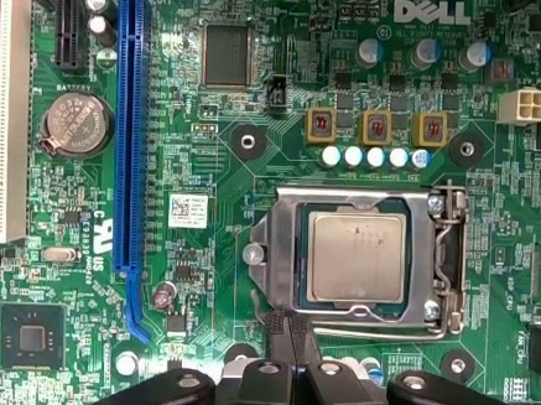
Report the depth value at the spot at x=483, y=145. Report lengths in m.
0.168m
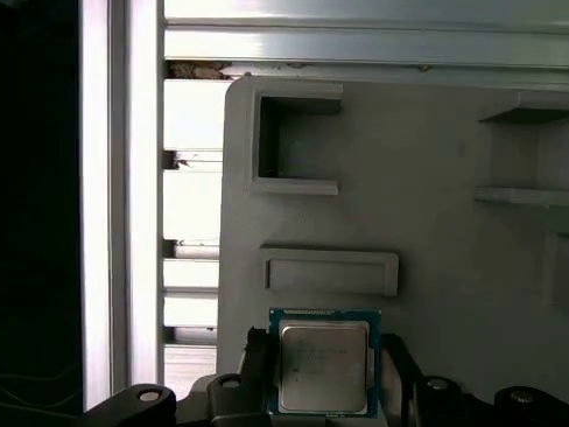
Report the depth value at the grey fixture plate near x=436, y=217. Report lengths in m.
0.196m
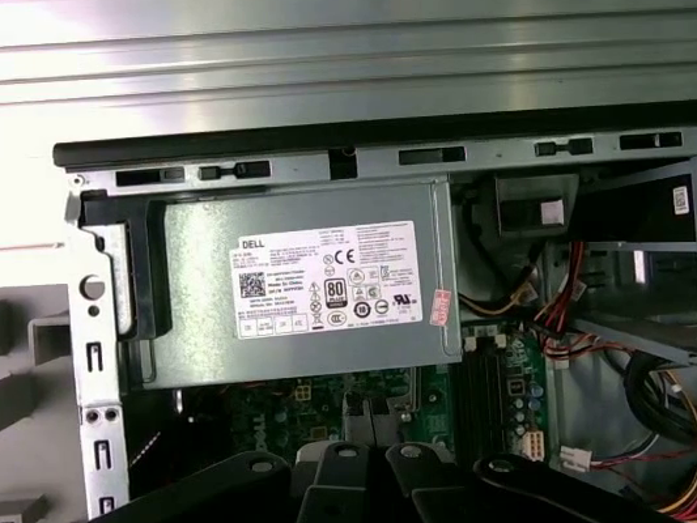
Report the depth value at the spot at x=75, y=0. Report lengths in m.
0.361m
